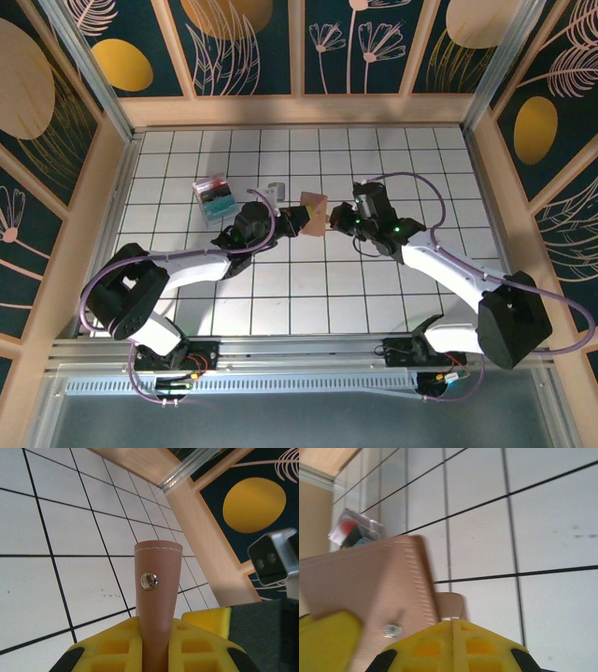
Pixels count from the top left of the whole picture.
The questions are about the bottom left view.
**Question:** What is the depth value of the flat tan-brown leather card holder at [158, 566]? Roughly is fine.
**Answer:** It's 68 millimeters away.

**Question:** Depth reading at the surface at [282, 574]? Roughly is fine.
**Answer:** Close to 152 millimeters.

**Question:** How far is the surface at [181, 519] from where the picture was taken? Roughly is fine.
**Answer:** I'd say 735 millimeters.

**Question:** The surface at [128, 541] is how far from the flat tan-brown leather card holder at [158, 566]? Roughly is fine.
**Answer:** 332 millimeters

**Question:** Determine the distance from the surface at [117, 556] to the surface at [181, 519]. Roughly is fine.
**Answer:** It comes to 460 millimeters.

**Question:** Which one is more in the foreground, the surface at [270, 638] or the surface at [283, 514]?
**Answer:** The surface at [270, 638], I think.

**Question:** What is the depth value of the surface at [128, 541]? Roughly is fine.
**Answer:** 395 millimeters.

